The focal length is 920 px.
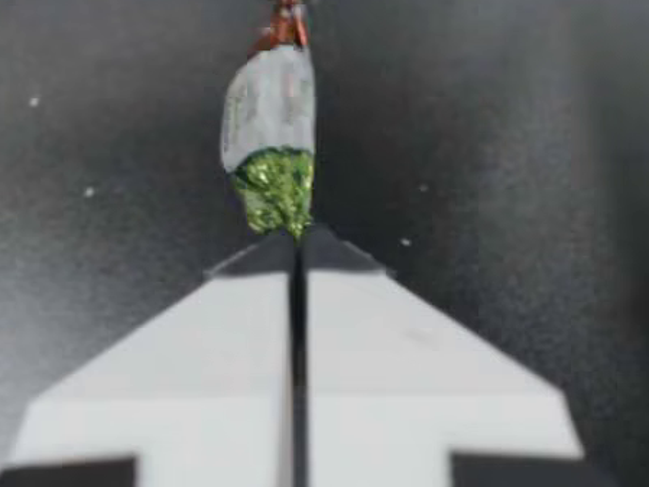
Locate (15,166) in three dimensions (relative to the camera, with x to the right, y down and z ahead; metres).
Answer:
(-0.140, -0.035, 0.412)

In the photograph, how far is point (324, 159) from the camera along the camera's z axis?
401 mm

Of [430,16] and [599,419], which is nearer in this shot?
[599,419]

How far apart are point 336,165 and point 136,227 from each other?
90 millimetres

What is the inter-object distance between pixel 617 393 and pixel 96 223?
0.737 ft

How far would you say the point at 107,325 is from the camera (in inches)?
14.85

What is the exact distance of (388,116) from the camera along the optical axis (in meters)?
0.41

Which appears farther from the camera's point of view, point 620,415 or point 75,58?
point 75,58

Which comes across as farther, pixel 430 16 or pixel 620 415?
pixel 430 16

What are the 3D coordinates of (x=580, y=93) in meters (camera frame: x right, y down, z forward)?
(0.111, -0.065, 0.406)

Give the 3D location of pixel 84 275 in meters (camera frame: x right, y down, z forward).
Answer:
(-0.102, 0.013, 0.388)

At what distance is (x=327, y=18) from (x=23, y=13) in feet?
0.49

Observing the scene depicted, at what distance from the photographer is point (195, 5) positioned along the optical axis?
0.44m

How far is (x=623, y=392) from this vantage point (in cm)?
35.0

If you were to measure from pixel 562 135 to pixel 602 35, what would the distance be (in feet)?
0.18

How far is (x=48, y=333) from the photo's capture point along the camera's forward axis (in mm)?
378

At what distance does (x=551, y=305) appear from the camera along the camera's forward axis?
367 mm

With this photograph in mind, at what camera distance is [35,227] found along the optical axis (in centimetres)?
39.9

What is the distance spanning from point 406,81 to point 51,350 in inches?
7.62

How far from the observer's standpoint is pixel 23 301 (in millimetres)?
385

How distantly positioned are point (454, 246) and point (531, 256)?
3.1cm
